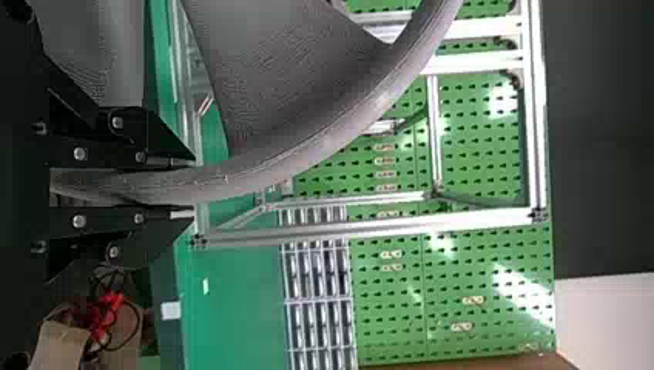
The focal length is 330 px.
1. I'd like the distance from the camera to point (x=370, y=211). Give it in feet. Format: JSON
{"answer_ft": 4.1}
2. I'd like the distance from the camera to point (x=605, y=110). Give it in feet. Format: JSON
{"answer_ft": 4.3}
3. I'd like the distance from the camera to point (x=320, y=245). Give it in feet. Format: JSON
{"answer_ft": 3.6}
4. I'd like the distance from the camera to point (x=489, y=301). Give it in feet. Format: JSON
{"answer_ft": 4.2}
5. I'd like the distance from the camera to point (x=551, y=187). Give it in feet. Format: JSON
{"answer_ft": 4.3}
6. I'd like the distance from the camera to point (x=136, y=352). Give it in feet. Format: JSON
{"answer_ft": 2.8}
